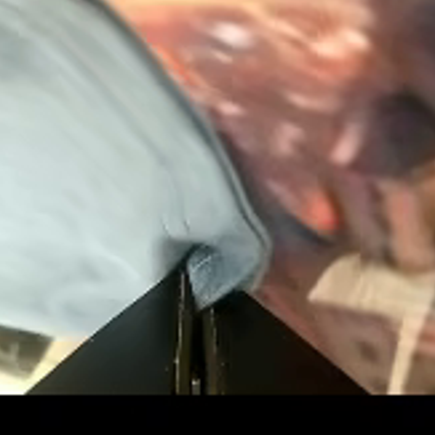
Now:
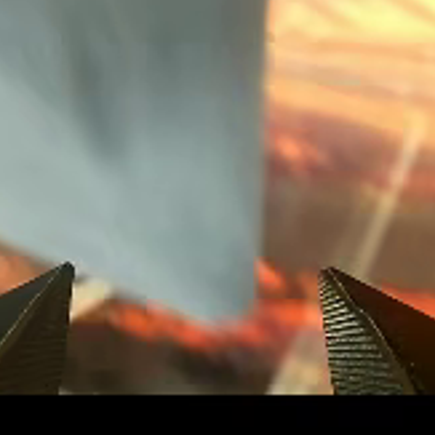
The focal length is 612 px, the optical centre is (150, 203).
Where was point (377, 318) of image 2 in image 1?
on the gripper
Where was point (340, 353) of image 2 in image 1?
on the gripper
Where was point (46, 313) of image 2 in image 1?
on the gripper
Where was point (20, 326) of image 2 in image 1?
on the gripper
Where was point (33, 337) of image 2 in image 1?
on the gripper
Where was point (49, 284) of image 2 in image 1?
on the gripper
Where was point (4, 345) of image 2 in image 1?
on the gripper
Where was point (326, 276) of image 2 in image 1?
on the gripper
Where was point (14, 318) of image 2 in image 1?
on the gripper
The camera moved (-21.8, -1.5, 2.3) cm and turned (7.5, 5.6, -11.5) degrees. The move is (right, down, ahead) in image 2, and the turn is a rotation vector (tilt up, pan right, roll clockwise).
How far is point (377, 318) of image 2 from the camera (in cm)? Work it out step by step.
Match in image 1: it moves with the camera, so can't triangulate
Estimated depth: about 12.6 cm
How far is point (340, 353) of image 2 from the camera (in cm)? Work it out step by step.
Match in image 1: it moves with the camera, so can't triangulate
Estimated depth: about 14.9 cm
